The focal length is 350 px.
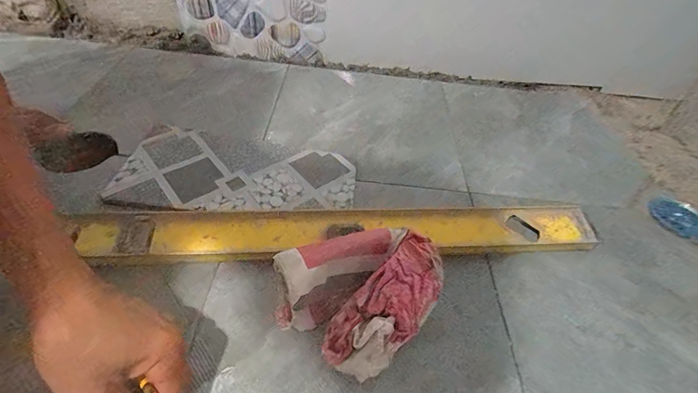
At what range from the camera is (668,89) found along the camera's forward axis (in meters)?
0.638

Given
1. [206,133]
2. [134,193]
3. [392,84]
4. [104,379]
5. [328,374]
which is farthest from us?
[392,84]

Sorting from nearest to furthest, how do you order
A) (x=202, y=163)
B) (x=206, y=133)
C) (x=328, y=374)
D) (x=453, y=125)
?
(x=328, y=374) < (x=202, y=163) < (x=206, y=133) < (x=453, y=125)

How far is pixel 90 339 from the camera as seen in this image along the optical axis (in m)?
0.216

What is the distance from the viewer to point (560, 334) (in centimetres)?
35.8

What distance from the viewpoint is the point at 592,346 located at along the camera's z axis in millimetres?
352

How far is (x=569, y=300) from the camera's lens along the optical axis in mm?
383

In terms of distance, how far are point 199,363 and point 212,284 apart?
0.073 metres

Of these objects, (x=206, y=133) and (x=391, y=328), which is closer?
(x=391, y=328)

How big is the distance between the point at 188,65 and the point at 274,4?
0.201m

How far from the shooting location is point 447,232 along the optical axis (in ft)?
1.345

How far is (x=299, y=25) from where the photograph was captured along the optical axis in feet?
2.287

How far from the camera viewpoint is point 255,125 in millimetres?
542

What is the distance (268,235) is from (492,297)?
0.812 feet

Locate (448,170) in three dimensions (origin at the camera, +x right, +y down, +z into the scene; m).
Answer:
(0.145, -0.038, 0.514)

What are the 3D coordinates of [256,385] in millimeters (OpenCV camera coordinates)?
(-78, 158, 293)

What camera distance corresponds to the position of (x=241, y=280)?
355mm

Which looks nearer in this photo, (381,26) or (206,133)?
(206,133)

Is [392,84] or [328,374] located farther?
[392,84]

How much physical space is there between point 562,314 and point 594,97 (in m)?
0.599

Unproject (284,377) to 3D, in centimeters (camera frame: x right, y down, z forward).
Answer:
(-5.5, 15.4, 29.9)

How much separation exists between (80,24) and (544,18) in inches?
34.47

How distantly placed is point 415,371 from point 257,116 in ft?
1.411
